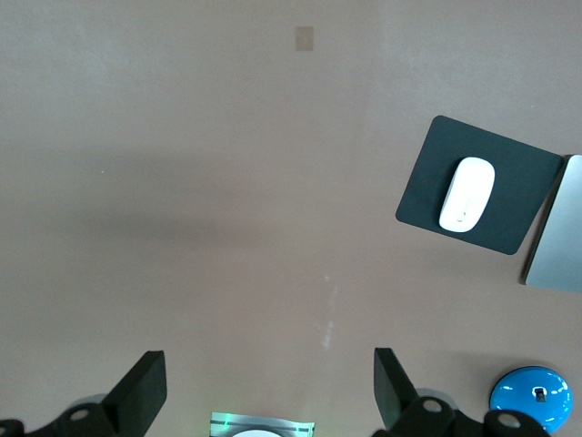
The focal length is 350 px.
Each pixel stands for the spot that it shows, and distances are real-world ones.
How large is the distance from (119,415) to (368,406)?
0.632 m

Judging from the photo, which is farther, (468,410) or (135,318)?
(468,410)

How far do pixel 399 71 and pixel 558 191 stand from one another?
0.294 m

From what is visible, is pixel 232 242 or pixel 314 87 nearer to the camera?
pixel 314 87

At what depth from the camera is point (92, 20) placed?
45.9 centimetres

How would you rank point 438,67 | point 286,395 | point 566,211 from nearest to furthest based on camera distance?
point 438,67 < point 566,211 < point 286,395

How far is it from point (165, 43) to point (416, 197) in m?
0.412

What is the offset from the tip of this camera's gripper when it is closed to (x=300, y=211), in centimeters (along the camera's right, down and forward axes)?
(2.0, -7.9, 37.1)

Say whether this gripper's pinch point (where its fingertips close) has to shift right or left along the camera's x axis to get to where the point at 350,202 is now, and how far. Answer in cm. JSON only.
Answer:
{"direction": "right", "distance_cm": 9.5}

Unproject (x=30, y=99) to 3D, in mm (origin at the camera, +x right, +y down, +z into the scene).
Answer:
(-369, -172, 489)

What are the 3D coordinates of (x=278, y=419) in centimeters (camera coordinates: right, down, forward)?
(-2.8, 36.9, 65.8)

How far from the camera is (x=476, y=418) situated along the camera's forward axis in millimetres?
650

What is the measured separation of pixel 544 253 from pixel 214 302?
52.9 centimetres

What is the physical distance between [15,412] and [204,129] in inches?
25.47

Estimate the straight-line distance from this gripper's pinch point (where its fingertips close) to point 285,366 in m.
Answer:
0.495

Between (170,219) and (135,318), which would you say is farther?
(135,318)

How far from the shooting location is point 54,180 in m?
0.524

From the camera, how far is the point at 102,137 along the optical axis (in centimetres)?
50.4

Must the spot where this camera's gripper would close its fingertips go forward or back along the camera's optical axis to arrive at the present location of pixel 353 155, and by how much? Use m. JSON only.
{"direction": "forward", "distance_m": 0.345}

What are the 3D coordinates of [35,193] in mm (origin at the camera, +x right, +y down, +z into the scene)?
(-391, -44, 530)

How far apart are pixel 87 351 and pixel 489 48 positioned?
0.790 meters

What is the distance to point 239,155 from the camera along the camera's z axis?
51.0 cm

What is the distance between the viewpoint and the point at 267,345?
1.994 ft

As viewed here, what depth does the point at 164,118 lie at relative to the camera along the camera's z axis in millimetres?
496

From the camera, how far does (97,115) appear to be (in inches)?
19.48

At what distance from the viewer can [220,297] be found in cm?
58.0

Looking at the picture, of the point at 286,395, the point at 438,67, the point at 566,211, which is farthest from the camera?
the point at 286,395
